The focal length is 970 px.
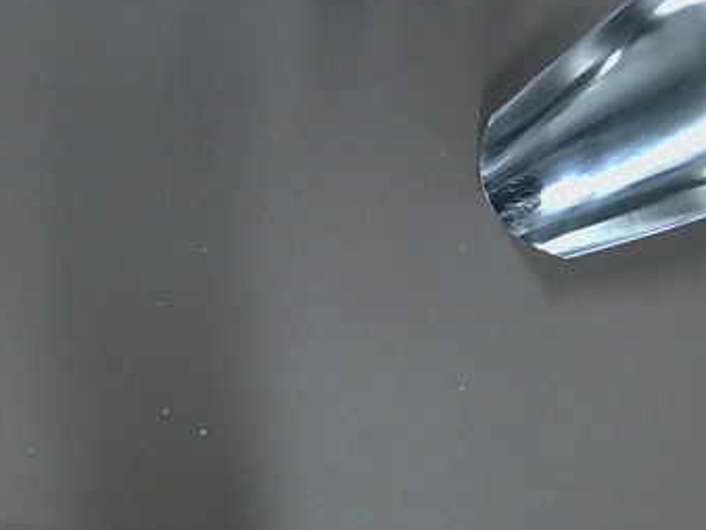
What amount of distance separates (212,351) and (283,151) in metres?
0.097

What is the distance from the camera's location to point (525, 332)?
439 mm

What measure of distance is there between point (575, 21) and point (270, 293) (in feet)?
0.598

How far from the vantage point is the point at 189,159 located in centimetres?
43.8

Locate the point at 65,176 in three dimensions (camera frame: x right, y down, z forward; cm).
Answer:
(-13.2, -4.1, 43.7)

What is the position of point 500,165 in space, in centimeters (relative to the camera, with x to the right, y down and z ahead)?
(6.4, -4.3, 42.8)

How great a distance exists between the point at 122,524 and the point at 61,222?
5.60 inches

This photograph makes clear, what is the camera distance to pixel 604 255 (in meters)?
0.440

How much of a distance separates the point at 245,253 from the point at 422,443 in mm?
118

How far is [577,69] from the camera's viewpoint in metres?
0.416

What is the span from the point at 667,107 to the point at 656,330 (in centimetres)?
9.8

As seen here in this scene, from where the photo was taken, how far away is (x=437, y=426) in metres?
0.438

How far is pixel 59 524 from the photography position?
1.424ft

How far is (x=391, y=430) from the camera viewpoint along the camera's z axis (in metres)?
0.437

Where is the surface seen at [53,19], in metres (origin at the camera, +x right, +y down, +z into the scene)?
(-0.138, -0.113, 0.439)

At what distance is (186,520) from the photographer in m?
0.435

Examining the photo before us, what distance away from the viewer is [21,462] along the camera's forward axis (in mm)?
434

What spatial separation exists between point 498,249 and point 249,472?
151 mm
